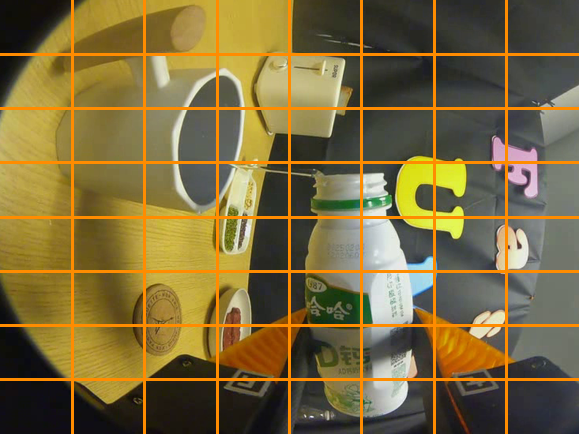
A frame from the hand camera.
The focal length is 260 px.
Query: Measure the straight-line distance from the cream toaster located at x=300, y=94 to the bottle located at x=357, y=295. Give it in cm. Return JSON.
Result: {"estimate_cm": 55.2}
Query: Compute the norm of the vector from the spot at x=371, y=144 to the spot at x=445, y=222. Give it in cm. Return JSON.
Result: {"estimate_cm": 42.4}
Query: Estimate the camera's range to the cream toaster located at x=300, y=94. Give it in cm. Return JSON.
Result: {"estimate_cm": 52.5}
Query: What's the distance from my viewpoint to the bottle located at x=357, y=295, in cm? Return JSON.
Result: {"estimate_cm": 9.9}
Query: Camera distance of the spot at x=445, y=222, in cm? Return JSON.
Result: {"estimate_cm": 80.7}
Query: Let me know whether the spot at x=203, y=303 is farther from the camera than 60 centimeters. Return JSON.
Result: {"estimate": false}
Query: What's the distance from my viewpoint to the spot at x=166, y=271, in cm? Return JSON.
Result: {"estimate_cm": 26.5}
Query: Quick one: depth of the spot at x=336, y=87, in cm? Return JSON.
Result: {"estimate_cm": 50.8}
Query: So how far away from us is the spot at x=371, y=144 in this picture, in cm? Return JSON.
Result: {"estimate_cm": 84.8}
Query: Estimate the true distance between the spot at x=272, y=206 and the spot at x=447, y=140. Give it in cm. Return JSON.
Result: {"estimate_cm": 73.9}
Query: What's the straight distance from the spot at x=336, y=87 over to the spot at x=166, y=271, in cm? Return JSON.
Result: {"estimate_cm": 52.1}
